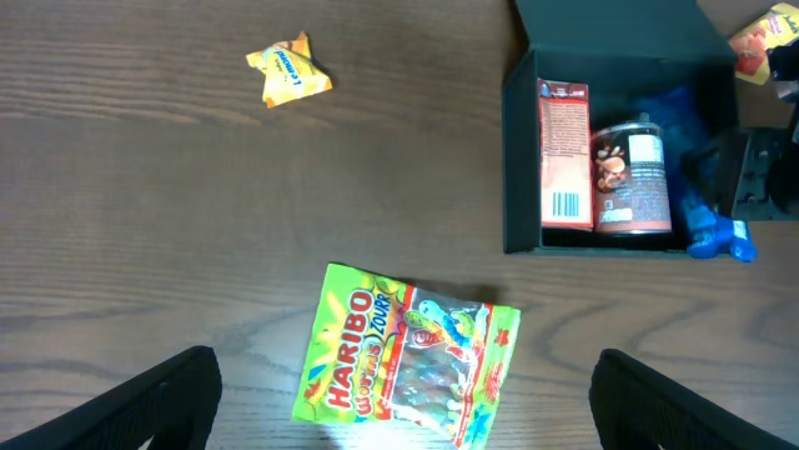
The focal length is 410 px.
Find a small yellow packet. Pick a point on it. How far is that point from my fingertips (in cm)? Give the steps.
Where the fingertips would meet: pixel (399, 369), depth: about 9.5 cm
Small yellow packet: pixel (297, 80), depth: about 38.0 cm
Forward = object depth - fingertip depth = 38.0 - 9.5 = 28.5 cm
Right of the fingertips: about -9.8 cm
Down from the fingertips: about -17.0 cm
Straight-line distance = sqrt(forward^2 + right^2 + down^2) = sqrt(28.5^2 + (-9.8)^2 + (-17.0)^2) = 34.6 cm
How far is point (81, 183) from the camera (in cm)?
38.8
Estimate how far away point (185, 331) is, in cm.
38.0
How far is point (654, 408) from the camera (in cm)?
7.2
